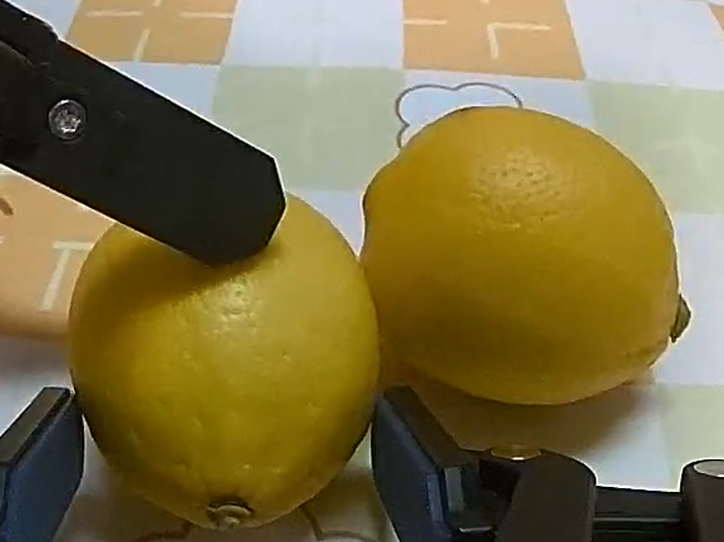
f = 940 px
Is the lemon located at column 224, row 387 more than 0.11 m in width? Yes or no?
no
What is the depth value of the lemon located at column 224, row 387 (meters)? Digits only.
0.125
